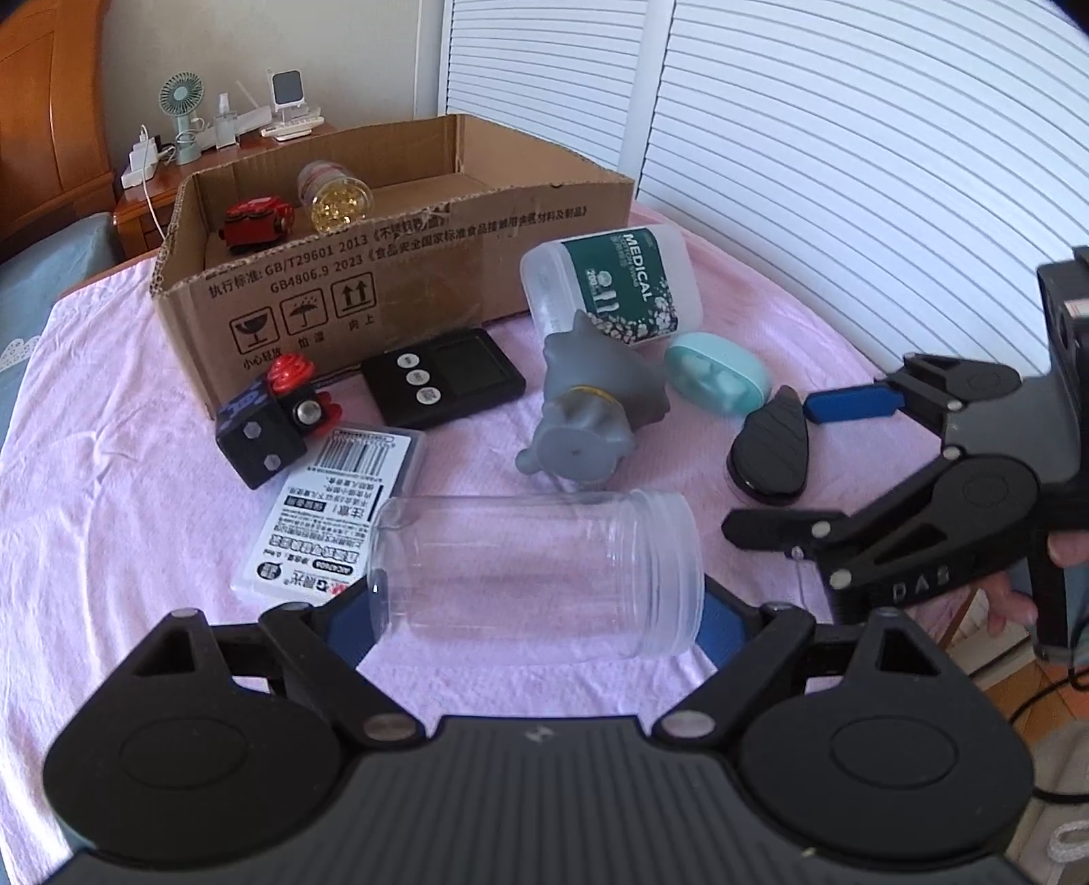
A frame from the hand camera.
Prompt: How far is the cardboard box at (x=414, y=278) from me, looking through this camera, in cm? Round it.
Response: 23 cm, roughly.

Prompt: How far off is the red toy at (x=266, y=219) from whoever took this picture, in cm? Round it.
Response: Estimated at 29 cm.

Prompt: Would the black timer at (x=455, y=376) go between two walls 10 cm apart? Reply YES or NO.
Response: YES

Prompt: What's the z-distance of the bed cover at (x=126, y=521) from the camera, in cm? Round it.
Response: Close to 17 cm.

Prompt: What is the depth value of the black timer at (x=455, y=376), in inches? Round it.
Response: Roughly 9 in.

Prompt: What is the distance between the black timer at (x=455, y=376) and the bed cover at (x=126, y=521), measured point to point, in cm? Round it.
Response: I'd say 17 cm.

